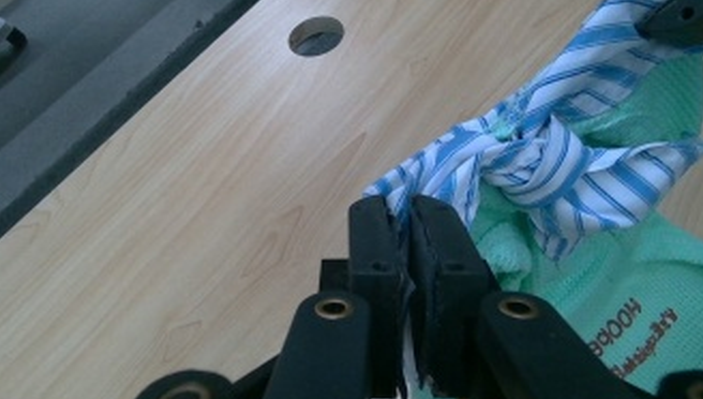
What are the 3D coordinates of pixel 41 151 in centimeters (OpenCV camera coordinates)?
(-81.4, -12.6, 121.3)

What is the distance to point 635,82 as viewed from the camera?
133mm

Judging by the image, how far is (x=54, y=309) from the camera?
315 millimetres

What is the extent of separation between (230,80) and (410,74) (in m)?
0.151

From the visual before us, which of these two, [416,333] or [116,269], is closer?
[416,333]

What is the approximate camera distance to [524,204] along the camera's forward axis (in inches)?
4.51

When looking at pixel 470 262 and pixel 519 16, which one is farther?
pixel 519 16

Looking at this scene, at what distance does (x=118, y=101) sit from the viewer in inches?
48.96

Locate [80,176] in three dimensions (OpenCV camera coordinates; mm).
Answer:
(-218, -18, 372)

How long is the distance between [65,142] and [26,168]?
11.5 cm

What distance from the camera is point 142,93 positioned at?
1.242 metres

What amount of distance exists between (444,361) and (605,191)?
6.7 cm

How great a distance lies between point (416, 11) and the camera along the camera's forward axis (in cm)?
39.1

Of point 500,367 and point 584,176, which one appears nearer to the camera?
point 500,367

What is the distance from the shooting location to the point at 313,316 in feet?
0.227

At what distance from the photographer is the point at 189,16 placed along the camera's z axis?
1365 mm

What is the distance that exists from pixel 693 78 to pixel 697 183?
0.174 metres

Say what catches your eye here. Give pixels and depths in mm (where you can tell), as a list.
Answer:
- striped fabric strip (528, 161): 102 mm
- table (313, 37): 410 mm
- green pouch (644, 294)
